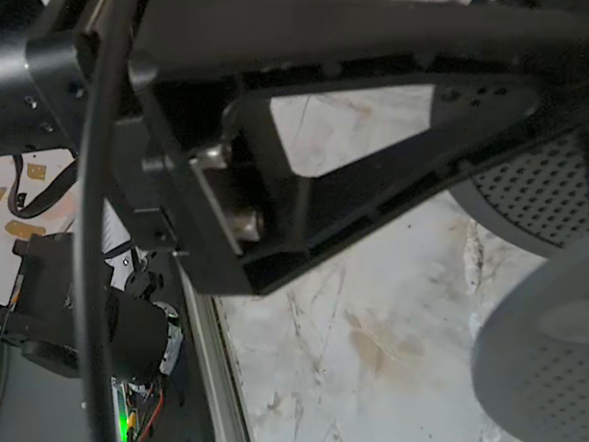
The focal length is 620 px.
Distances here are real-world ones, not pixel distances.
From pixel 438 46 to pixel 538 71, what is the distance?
0.064 ft

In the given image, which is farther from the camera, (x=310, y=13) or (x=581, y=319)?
(x=581, y=319)

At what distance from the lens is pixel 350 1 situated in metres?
0.111

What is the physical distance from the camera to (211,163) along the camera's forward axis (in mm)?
117

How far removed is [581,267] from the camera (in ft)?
0.386

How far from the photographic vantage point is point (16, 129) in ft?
0.513

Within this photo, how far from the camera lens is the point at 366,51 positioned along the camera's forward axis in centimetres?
10.7

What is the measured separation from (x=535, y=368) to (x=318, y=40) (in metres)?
0.086

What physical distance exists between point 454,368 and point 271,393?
12.6cm

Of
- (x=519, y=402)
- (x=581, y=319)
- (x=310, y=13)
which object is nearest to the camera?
(x=310, y=13)

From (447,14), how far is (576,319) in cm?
5.8

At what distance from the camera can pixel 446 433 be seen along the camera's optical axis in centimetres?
34.1

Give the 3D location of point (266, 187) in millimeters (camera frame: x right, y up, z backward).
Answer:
(-7, 7, -130)

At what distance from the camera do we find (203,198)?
121mm

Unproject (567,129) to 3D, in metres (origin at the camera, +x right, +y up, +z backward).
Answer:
(0.045, 0.016, -0.126)

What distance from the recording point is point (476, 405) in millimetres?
337

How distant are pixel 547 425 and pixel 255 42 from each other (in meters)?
0.127

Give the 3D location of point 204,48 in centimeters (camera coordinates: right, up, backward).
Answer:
(-1.5, 2.7, -10.3)

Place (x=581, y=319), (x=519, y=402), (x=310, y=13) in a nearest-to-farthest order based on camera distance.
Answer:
(x=310, y=13) < (x=581, y=319) < (x=519, y=402)

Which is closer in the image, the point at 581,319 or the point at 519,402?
the point at 581,319

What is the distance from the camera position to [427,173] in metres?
0.132

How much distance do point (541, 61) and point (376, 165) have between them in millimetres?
34
